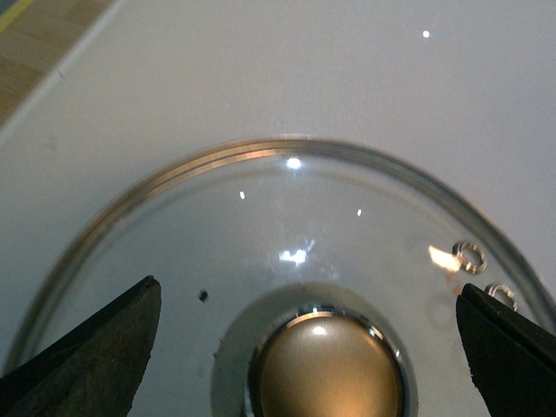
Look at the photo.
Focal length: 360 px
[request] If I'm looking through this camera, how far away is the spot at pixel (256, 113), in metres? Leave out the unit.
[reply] 0.258
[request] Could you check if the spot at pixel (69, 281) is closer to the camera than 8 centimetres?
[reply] No
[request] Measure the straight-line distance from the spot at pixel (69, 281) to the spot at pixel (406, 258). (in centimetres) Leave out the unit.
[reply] 18.1
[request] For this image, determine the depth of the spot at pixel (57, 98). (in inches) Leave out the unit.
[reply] 10.1
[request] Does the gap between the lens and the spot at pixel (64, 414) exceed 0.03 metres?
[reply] Yes
